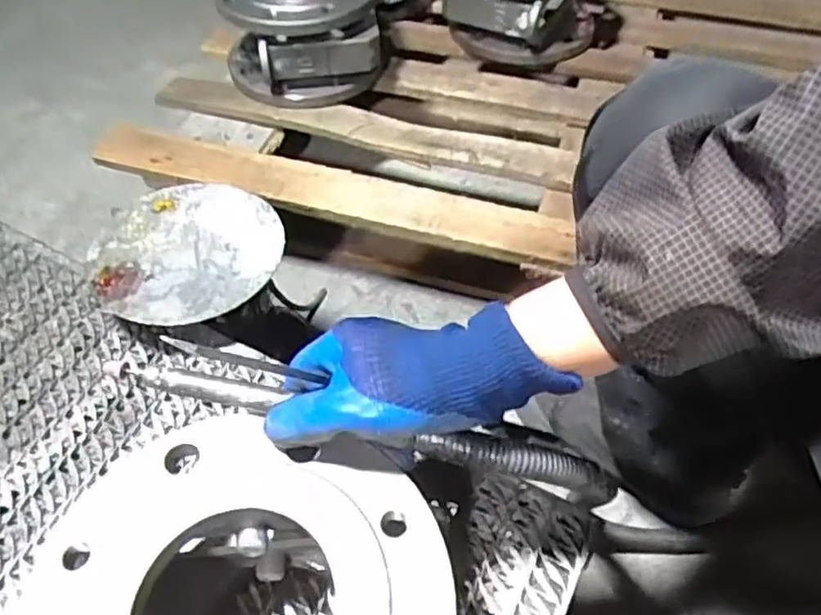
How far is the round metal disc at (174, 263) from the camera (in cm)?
57.2
